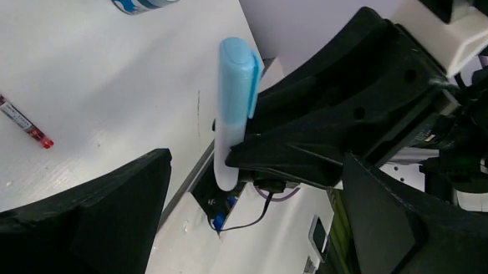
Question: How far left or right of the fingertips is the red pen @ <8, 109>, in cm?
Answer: Left by 23.2cm

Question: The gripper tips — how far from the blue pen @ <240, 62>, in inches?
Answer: 1.7in

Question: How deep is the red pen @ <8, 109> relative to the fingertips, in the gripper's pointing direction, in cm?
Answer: 11.3cm

